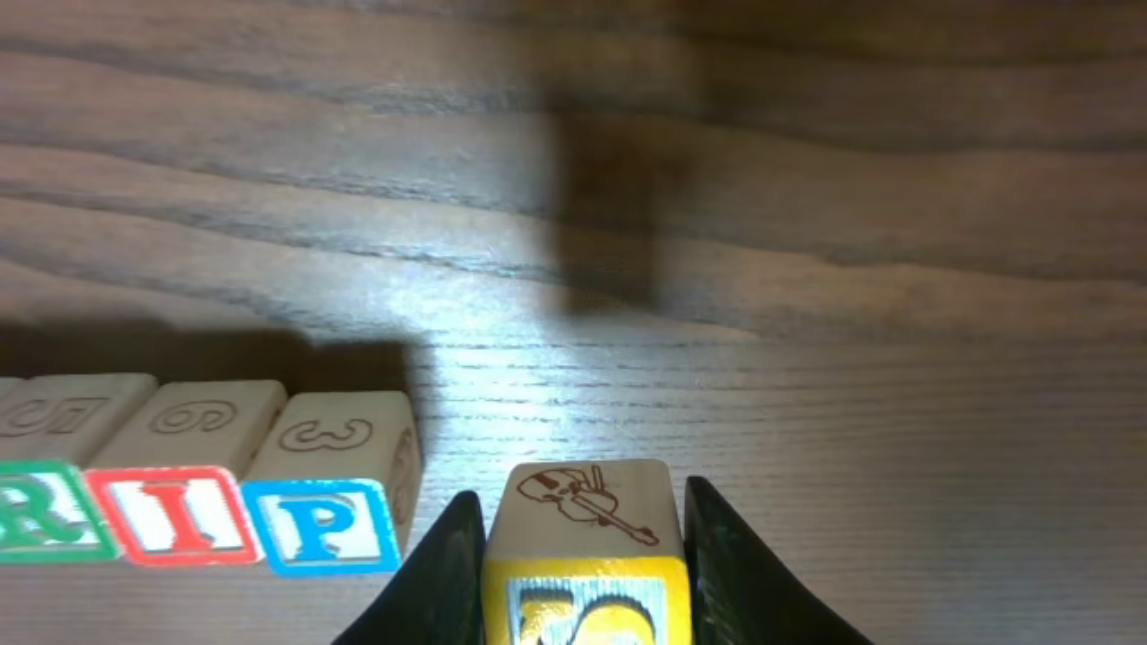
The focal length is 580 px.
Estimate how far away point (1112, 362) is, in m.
0.15
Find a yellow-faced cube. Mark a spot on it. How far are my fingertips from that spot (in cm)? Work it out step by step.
Where the fingertips would meet: pixel (566, 533), depth ≈ 9.5 cm
Yellow-faced cube: pixel (583, 572), depth ≈ 8.2 cm
Ahead = object depth - fingertip depth = 8.2 - 9.5 = -1.3 cm
Right of the fingertips ≈ 0.2 cm
Down from the fingertips ≈ 0.1 cm
Distance = √(ahead² + right² + down²) = √((-1.3)² + 0.2² + 0.1²) = 1.3 cm
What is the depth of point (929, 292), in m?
0.14
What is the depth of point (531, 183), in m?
0.12
